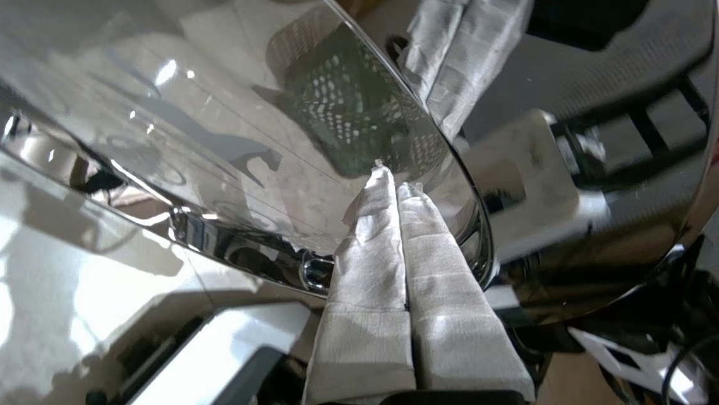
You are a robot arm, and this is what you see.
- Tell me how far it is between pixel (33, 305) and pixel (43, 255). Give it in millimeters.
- around 89 millimeters
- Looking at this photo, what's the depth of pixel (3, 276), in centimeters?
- around 68.7 centimeters
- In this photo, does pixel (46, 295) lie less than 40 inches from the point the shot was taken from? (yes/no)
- yes
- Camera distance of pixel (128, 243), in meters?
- around 0.813 meters
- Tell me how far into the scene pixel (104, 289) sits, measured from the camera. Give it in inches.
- around 30.5 inches
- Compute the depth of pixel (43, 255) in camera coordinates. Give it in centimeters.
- around 72.5 centimeters
